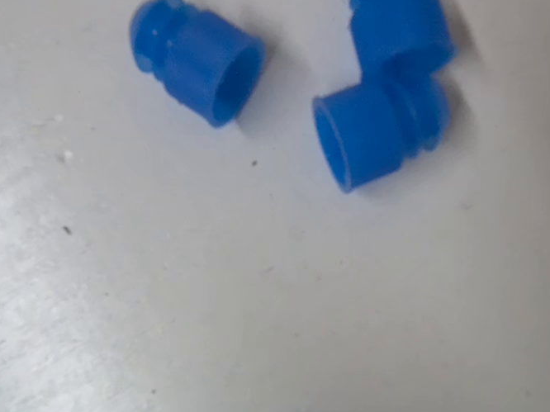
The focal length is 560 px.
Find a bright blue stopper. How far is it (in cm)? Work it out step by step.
Position in the image: (195, 51)
Endpoints: (131, 21), (252, 91)
Size in pixels = √((252 - 131)² + (91 - 21)²) = 140 px
True size ≈ 2.3 cm
Distance from the camera = focal length · true size / size in pixels = 560 · 2.3 / 140 = 9.2 cm
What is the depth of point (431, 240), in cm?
10.4
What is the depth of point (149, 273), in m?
0.10
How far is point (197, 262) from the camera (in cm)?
10.4
